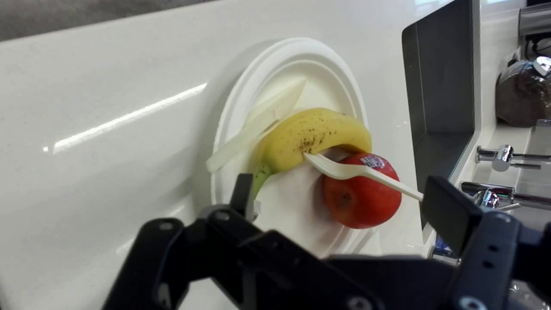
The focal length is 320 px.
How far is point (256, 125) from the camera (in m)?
0.248
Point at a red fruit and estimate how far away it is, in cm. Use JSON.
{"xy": [361, 197], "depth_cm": 29.6}
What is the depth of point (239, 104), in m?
0.232
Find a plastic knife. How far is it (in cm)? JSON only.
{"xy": [253, 129], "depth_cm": 24.4}
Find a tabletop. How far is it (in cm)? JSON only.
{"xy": [85, 172], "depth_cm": 17.3}
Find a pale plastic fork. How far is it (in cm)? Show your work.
Location: (344, 171)
Endpoints: (306, 160), (412, 189)
Apparent size = sqrt((412 - 306)^2 + (189 - 160)^2) = 110 px
Real size ≈ 10.1 cm
Distance from the camera = focal length * real size / apparent size = 320 * 10.1 / 110 = 29.4 cm
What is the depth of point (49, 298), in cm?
16.4
